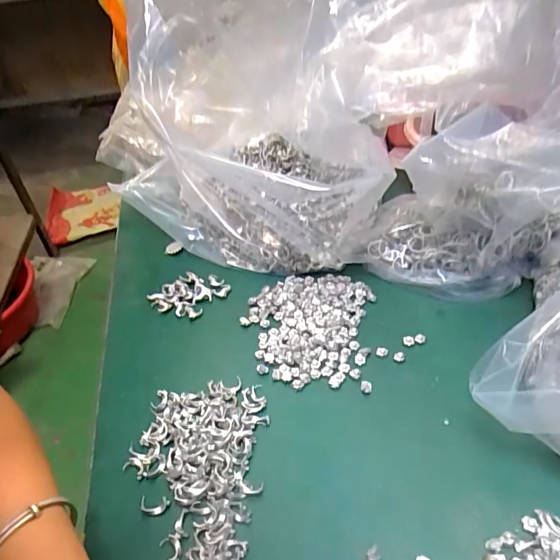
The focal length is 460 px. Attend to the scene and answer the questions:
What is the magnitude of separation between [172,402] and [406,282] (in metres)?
0.258

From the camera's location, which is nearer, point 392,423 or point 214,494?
point 214,494

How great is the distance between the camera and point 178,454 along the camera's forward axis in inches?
13.16

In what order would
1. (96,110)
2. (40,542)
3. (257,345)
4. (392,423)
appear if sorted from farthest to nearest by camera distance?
(96,110) > (257,345) > (392,423) > (40,542)

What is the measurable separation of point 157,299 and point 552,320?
1.116 ft

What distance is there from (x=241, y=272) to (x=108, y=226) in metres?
1.474

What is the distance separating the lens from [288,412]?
36.6 cm

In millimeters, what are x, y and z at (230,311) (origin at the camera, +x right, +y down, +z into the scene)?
(-50, 33, 461)

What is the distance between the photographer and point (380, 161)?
0.434 m

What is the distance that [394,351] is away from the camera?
16.27 inches

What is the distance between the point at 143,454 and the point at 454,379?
259 mm

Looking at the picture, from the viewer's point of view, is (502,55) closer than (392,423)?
No

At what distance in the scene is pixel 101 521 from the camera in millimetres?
307

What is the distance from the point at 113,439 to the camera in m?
0.343

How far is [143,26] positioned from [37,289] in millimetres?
1386

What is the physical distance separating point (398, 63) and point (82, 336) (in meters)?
1.277

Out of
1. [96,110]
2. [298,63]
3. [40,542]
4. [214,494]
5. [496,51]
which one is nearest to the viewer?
[40,542]

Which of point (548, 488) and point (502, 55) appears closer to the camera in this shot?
point (548, 488)

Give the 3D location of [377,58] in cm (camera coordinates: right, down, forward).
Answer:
(9.7, -22.3, 50.1)

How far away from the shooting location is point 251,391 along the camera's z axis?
0.380 metres

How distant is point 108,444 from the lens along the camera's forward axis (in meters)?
0.341

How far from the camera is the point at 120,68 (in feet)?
5.196

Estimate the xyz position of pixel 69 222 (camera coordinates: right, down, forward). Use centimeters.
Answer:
(-90.7, -24.5, 195.2)
